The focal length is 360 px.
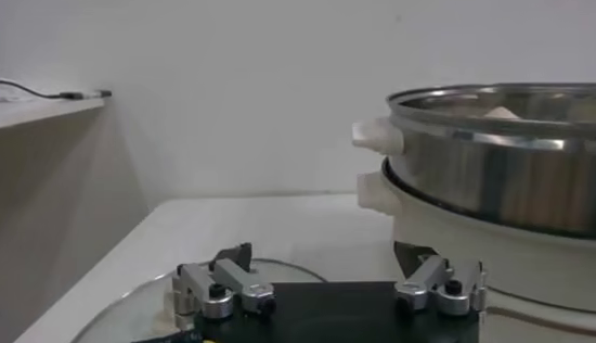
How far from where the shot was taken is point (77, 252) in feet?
2.541

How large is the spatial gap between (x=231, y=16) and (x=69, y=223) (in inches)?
21.28

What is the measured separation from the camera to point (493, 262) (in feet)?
0.845

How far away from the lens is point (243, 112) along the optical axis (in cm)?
67.1

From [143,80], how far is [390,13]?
462 mm

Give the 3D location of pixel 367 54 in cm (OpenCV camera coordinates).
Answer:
(12.5, -20.7, 62.6)

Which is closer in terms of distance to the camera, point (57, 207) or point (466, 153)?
point (466, 153)

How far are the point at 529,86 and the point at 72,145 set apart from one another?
784mm

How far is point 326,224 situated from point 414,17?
38.2 cm

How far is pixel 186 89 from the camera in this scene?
2.178ft

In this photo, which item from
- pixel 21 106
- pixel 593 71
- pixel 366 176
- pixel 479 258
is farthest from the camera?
pixel 593 71

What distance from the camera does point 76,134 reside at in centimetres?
69.8

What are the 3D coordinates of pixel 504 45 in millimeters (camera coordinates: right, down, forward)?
(362, -221, 606)

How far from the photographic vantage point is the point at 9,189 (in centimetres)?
73.6

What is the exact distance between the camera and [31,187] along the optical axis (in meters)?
0.733

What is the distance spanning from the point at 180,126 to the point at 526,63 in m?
0.642

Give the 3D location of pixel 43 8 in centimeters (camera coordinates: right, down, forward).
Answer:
(-45.4, -29.1, 63.5)

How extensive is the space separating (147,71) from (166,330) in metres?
0.474

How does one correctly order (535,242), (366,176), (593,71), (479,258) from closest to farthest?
(535,242), (479,258), (366,176), (593,71)

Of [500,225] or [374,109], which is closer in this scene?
[500,225]

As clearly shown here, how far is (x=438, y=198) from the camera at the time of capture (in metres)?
0.281

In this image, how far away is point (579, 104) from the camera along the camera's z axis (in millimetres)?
401

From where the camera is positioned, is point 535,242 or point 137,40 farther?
point 137,40
